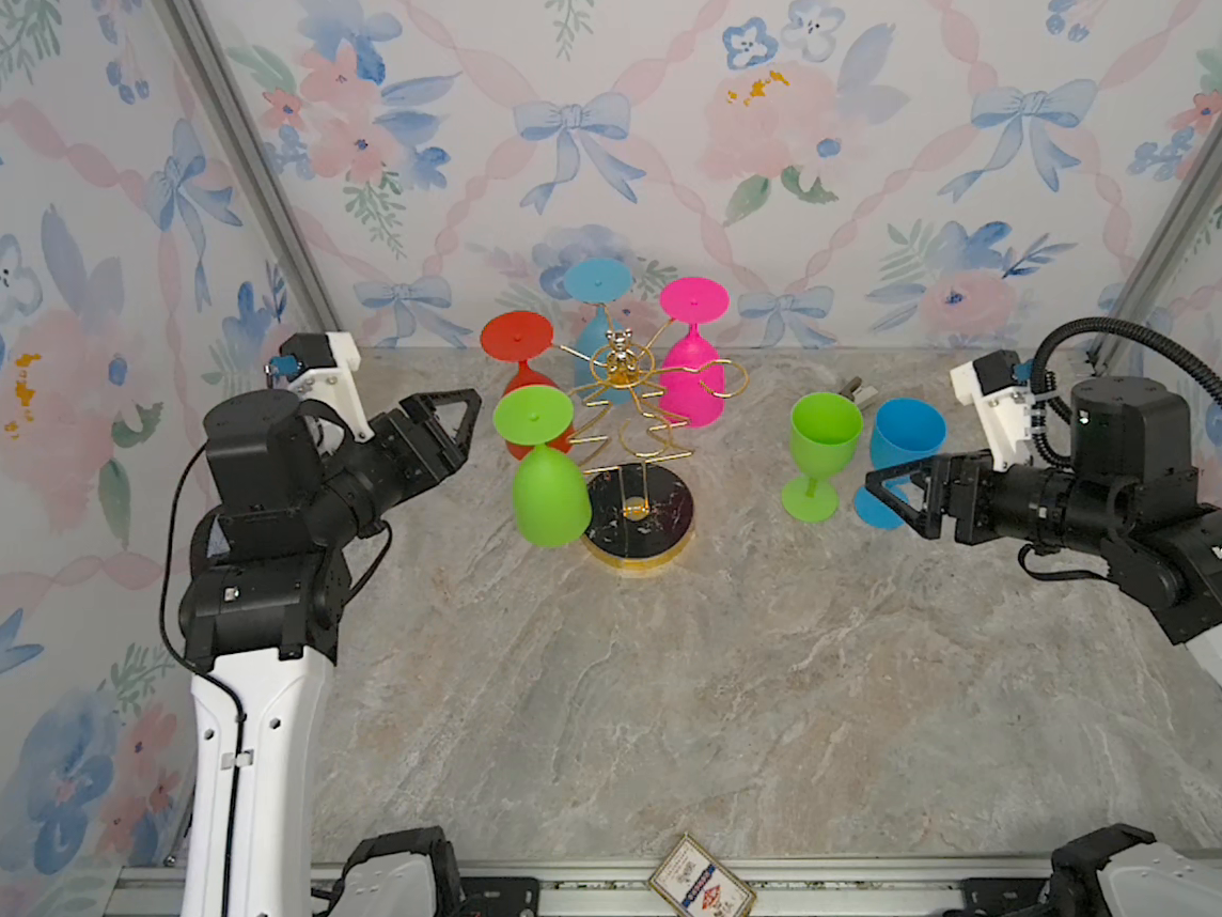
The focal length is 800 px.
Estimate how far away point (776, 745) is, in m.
0.865
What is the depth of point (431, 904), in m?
0.642
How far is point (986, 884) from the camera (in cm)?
77.6
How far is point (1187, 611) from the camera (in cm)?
48.1
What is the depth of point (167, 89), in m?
0.861
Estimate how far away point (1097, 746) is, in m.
0.865
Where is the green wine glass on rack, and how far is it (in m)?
(550, 497), 0.818 m
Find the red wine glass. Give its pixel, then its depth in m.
(520, 337), 0.827 m
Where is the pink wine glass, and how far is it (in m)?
(694, 370), 0.807 m
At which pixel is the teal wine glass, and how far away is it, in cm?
(597, 283), 88.1 cm
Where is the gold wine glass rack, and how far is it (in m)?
(640, 510), 1.024 m
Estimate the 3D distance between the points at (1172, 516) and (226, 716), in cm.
58.6
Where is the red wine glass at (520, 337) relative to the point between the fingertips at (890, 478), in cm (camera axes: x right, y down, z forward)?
-34.8, -13.9, 13.2
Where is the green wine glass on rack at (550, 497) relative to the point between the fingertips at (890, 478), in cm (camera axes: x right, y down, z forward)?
-31.5, 2.6, 12.3
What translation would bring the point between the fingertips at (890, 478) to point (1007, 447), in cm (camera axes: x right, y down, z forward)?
7.0, -2.8, -7.8
